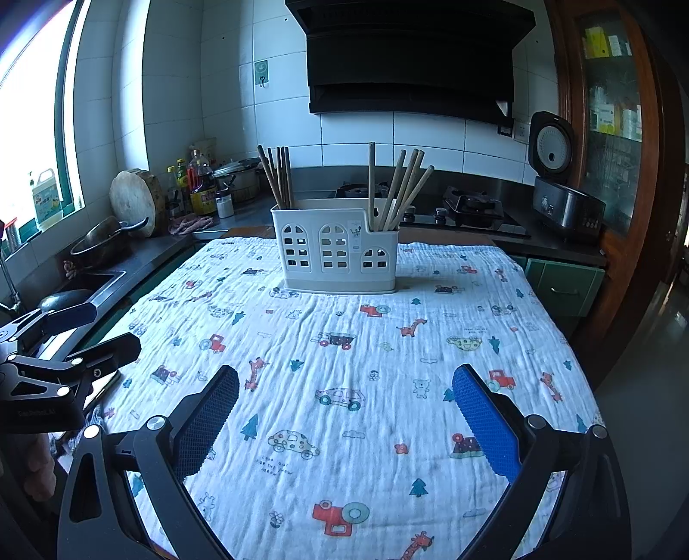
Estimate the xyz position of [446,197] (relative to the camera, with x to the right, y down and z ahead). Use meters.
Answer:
(0.419, -0.391, 0.971)

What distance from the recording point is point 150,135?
750 millimetres

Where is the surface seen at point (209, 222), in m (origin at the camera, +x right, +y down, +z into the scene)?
(-0.481, -0.257, 0.846)

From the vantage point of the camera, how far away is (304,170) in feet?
3.744

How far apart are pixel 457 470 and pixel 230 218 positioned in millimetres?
994

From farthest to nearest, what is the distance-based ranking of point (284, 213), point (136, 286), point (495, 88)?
point (495, 88), point (136, 286), point (284, 213)

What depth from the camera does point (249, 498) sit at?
0.170 meters

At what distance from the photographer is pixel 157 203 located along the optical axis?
0.743 m

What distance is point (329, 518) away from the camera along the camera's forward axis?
0.520 feet

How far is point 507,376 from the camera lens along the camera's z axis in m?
0.268

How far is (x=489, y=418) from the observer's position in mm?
69

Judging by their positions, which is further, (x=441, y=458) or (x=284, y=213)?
(x=284, y=213)

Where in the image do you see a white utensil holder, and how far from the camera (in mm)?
(338, 247), 394 mm

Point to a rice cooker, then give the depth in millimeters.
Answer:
(560, 189), 660 millimeters

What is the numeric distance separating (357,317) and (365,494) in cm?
24.3

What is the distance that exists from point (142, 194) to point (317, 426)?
38.38 inches

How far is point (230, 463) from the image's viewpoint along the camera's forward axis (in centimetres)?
19.8

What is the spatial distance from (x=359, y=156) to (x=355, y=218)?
895mm

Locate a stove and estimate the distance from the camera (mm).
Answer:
(469, 206), 852 mm

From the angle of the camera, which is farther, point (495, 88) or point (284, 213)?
point (495, 88)
